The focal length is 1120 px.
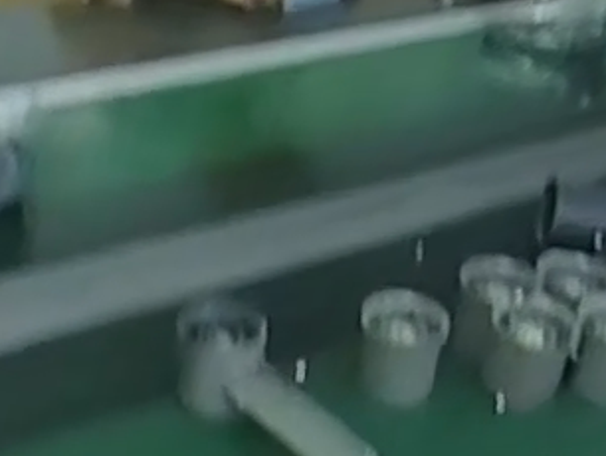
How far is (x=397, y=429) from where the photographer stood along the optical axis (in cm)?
70.7

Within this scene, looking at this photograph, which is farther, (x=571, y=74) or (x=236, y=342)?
(x=571, y=74)

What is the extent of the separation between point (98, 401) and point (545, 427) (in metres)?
0.290

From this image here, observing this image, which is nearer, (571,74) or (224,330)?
(224,330)

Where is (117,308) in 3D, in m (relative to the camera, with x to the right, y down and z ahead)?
(-0.139, 0.060, 0.832)

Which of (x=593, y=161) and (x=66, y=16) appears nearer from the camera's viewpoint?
(x=593, y=161)

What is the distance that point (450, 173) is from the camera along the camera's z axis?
3.258ft

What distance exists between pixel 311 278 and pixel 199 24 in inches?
32.75

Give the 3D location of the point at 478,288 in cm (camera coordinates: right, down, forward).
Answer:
(12.3, 4.3, 79.8)

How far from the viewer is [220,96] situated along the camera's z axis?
1.579 m

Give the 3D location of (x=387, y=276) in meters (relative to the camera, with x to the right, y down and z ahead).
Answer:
(0.056, 0.033, 0.756)

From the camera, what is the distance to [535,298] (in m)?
0.766

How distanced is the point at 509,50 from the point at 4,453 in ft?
2.973

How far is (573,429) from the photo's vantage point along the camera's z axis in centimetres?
72.7

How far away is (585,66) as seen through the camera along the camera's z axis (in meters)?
1.380

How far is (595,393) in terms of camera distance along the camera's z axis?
744 mm

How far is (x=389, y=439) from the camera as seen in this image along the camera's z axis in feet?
2.284

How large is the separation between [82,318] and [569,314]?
13.68 inches

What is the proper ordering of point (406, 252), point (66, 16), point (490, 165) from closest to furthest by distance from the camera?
point (406, 252)
point (490, 165)
point (66, 16)

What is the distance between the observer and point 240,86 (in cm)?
156.3

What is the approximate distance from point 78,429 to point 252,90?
91.9cm

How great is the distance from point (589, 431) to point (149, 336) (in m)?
0.286

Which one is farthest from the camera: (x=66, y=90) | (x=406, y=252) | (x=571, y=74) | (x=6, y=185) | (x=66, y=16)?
(x=66, y=16)
